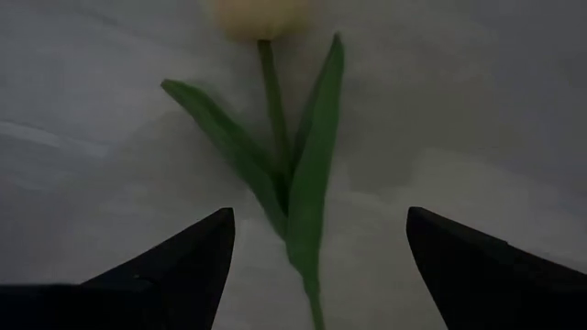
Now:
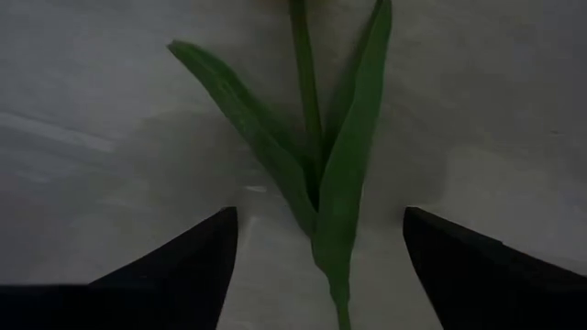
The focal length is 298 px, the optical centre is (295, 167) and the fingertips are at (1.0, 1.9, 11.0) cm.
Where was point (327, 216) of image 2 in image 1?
[295, 221]
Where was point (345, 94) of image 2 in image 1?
[308, 120]
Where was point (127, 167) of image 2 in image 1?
[122, 176]
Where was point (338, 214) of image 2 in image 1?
[305, 220]
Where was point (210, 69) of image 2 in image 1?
[195, 101]
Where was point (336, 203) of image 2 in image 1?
[302, 210]
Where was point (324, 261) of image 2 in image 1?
[296, 260]
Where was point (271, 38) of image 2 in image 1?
[246, 72]
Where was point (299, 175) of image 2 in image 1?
[270, 188]
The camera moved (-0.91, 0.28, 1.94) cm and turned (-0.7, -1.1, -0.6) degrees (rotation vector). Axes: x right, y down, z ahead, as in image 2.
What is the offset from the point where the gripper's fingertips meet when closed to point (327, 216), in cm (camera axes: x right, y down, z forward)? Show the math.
In image 1: (295, 221)
Lens distortion: small
Without the rotation = (295, 221) rotated by (0.7, 1.1, 0.6) degrees = (300, 217)
Disparity in x = 300 - 327 = -27 px
Pixels from centre = 300 - 295 = 5 px
Depth = (focal length × move right - pixels from centre × move ahead) / disparity = (298 × (-0.91) - 5 × 1.94) / (-27) = (-271.18 - 9.7) / (-27) = -280.88 / (-27) = 10.4 cm
Right of the camera = (x - centre x) × depth / focal length = (327 - 295) × 10.4 / 298 = 1.1 cm
Down from the camera = (y - centre y) × depth / focal length = (216 - 167) × 10.4 / 298 = 1.7 cm
Offset = (right, down, depth) - fingertips = (1.1, 1.7, 10.4) - (1.0, 1.9, 11.0) = (0.1, -0.2, -0.6) cm
If I closed now, would that point be between the fingertips? yes
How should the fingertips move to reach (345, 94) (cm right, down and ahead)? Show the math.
In image 1: (308, 120)
Lens distortion: small
Without the rotation = (308, 120) rotated by (0.7, 1.1, 0.6) degrees = (314, 116)
Disparity in x = 314 - 345 = -31 px
Pixels from centre = 314 - 295 = 19 px
Depth = (focal length × move right - pixels from centre × move ahead) / disparity = (298 × (-0.91) - 19 × 1.94) / (-31) = (-271.18 - 36.86) / (-31) = -308.04 / (-31) = 9.9 cm
Right of the camera = (x - centre x) × depth / focal length = (345 - 295) × 9.9 / 298 = 1.7 cm
Down from the camera = (y - centre y) × depth / focal length = (94 - 167) × 9.9 / 298 = -2.4 cm
Offset = (right, down, depth) - fingertips = (1.7, -2.4, 9.9) - (1.0, 1.9, 11.0) = (0.7, -4.3, -1.1) cm
If I closed now, would that point be between the fingertips? no
